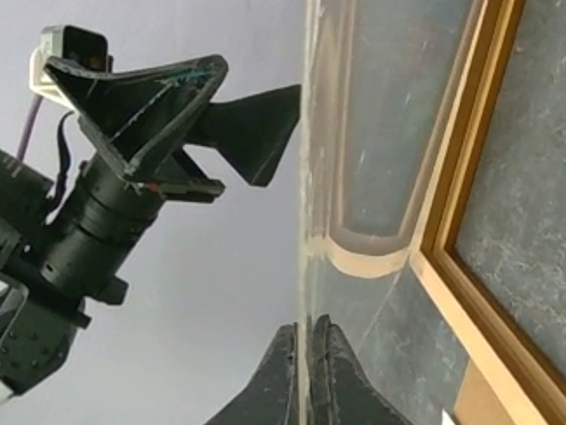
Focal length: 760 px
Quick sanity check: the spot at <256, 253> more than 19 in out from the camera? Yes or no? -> yes
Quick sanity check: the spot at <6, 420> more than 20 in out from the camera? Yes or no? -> yes
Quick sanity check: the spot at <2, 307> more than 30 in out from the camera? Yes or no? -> no
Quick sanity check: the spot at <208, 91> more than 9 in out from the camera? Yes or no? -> yes
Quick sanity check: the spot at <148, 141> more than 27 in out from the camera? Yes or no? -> no
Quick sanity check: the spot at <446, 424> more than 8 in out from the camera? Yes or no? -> yes
